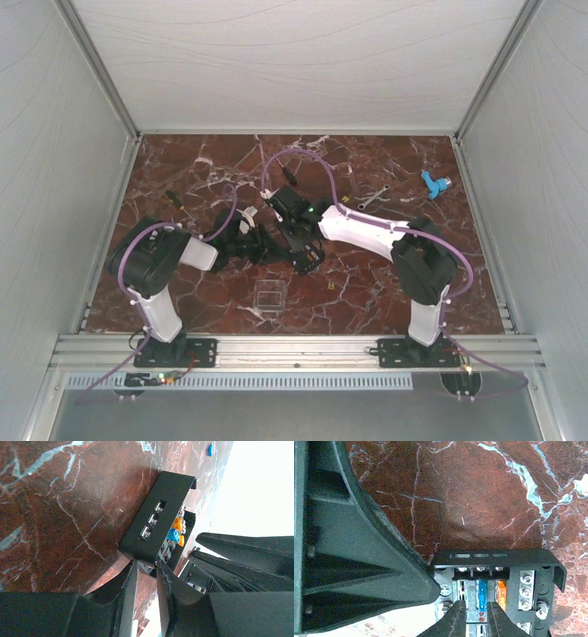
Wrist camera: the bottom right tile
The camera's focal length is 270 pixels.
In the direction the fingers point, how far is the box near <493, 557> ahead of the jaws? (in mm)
Roughly 35 mm.
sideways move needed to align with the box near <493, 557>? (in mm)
Best guess: 15 mm to the right.
